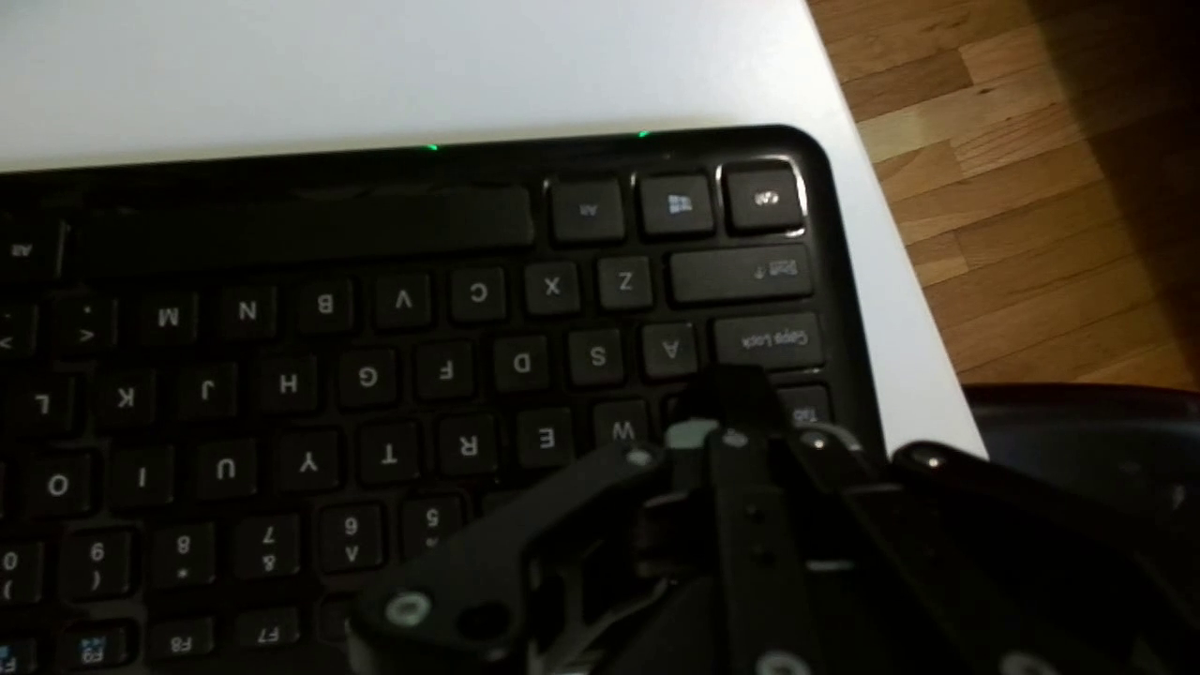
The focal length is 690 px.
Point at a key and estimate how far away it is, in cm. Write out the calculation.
Position in the image: (97, 551)
Edge pixels: (61, 566), (130, 566)
Size in pixels = 130 - 61 = 69 px
Real size ~ 1.6 cm
Depth = focal length * real size / size in pixels = 690 * 1.6 / 69 = 16.0 cm
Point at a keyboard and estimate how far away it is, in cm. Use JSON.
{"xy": [326, 338], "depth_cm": 17.2}
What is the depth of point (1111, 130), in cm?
102.1
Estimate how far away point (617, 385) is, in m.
0.173
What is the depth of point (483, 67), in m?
0.204
